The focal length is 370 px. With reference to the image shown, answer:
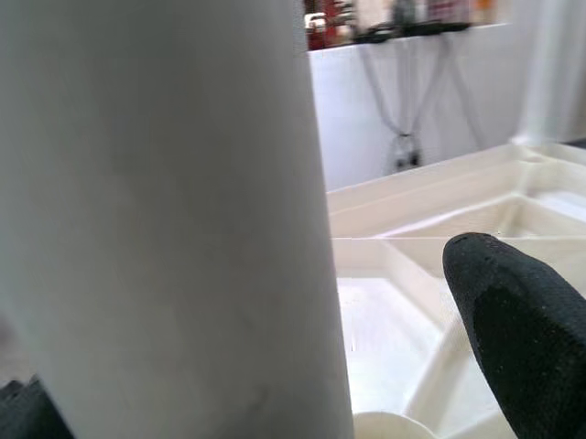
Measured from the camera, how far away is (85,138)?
0.143 feet

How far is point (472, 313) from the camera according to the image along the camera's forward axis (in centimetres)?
8.0

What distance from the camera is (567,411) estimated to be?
6.0cm

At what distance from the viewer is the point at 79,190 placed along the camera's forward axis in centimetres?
4.6

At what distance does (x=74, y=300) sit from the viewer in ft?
0.17

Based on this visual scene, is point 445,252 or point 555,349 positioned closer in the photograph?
point 555,349

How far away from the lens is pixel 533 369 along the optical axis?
2.53 inches

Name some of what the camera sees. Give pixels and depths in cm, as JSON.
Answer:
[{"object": "leg", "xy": [175, 220], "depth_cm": 4.9}]

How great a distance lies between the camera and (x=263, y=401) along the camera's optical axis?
0.213ft

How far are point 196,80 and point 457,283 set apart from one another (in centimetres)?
7.4

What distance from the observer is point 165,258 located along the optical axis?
0.05 metres

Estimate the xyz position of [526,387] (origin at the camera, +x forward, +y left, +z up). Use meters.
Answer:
(0.066, -0.041, -0.030)

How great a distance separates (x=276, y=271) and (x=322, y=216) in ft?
0.04

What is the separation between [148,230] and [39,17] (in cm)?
2.6

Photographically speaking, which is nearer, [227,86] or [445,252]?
[227,86]

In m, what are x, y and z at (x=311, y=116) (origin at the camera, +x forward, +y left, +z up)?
(0.060, -0.003, 0.016)

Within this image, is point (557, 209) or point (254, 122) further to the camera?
point (557, 209)
